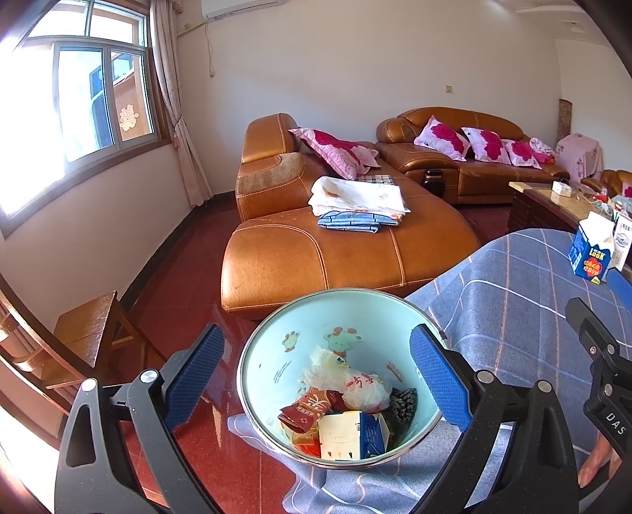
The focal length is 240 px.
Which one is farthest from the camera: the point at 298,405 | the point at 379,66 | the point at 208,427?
the point at 379,66

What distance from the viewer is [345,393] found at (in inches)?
10.95

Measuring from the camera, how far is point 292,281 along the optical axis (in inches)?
30.73

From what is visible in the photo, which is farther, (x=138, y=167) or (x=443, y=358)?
(x=138, y=167)

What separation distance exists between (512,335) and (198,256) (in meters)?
1.88

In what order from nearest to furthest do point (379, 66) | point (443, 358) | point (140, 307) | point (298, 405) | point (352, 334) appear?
point (443, 358)
point (298, 405)
point (352, 334)
point (140, 307)
point (379, 66)

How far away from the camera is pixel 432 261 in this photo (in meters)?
0.77

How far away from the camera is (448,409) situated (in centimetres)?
6.8

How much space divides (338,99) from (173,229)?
80.39 inches

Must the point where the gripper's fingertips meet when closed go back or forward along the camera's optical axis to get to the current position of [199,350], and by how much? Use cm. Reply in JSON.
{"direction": "back", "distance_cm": 4.4}

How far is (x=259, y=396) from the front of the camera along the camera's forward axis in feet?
0.76

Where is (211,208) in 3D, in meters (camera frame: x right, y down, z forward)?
(-1.163, -0.569, 2.500)

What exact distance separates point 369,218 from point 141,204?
5.440 feet

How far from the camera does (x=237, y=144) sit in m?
2.25

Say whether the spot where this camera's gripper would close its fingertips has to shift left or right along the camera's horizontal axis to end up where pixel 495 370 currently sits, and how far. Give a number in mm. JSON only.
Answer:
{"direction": "right", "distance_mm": 168}

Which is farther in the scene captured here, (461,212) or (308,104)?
(308,104)

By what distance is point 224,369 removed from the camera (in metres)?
0.90

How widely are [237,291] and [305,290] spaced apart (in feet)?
0.76

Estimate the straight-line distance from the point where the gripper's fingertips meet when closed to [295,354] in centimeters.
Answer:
22.5

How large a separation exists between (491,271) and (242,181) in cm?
107.7

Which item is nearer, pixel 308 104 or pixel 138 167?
pixel 138 167

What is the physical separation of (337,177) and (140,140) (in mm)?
1678

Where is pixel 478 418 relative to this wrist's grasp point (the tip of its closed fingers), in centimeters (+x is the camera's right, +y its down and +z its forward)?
(4.7, 1.1, -8.4)

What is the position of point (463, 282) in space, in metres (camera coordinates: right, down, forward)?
(0.215, 0.033, 0.311)

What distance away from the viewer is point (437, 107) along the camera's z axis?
1.96m

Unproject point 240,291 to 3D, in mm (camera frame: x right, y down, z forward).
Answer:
(-253, 106, 782)

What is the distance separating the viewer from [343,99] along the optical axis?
209.5 centimetres
